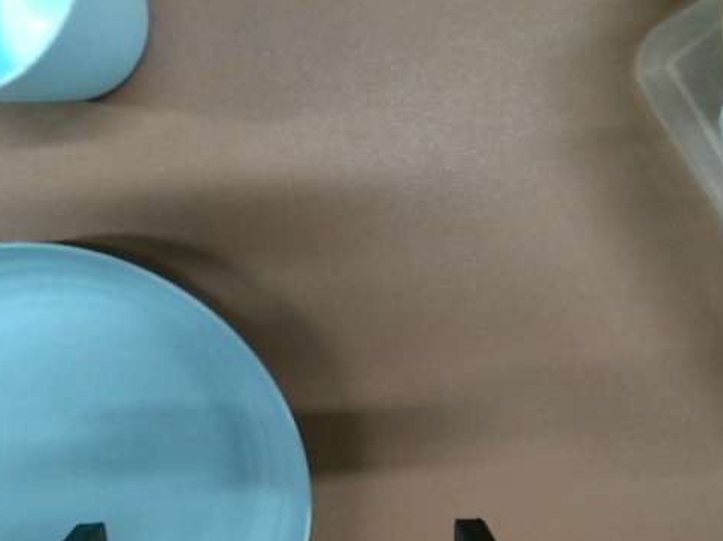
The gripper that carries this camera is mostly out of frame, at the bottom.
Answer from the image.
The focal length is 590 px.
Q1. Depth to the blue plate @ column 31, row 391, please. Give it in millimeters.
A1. 240 millimeters

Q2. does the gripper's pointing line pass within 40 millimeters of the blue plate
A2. No

